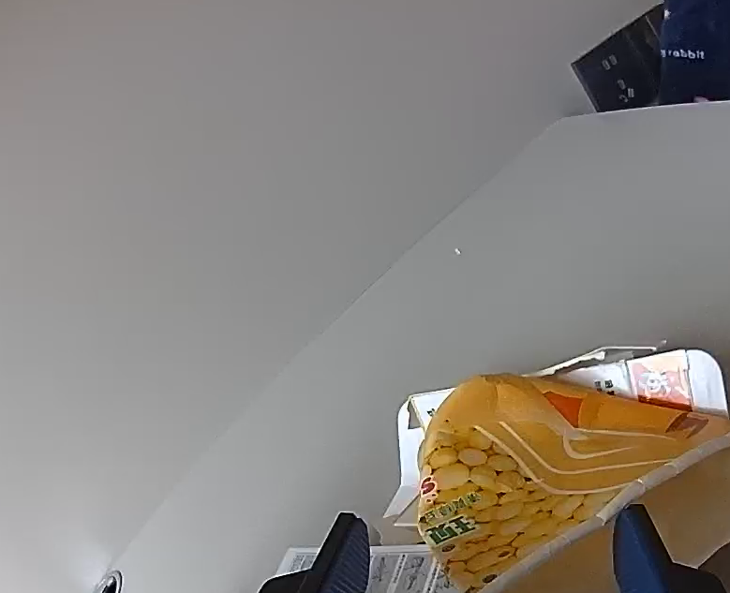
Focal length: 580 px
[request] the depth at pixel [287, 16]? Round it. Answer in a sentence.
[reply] In camera coordinates, pixel [287, 16] has a depth of 0.41m.
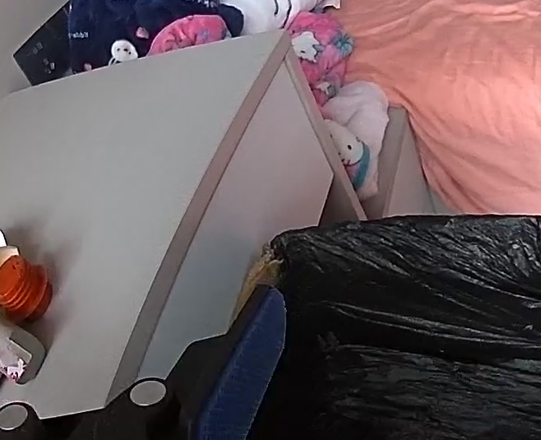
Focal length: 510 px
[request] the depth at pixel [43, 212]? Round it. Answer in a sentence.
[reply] In camera coordinates, pixel [43, 212] has a depth of 0.41m.
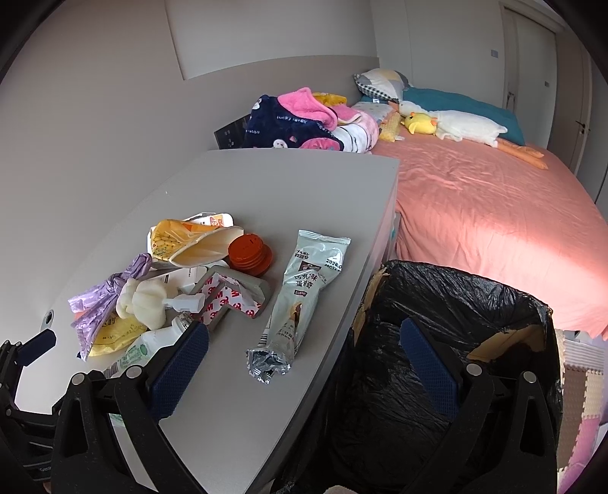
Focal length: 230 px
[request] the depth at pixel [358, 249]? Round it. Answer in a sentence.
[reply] In camera coordinates, pixel [358, 249] has a depth of 0.24m.
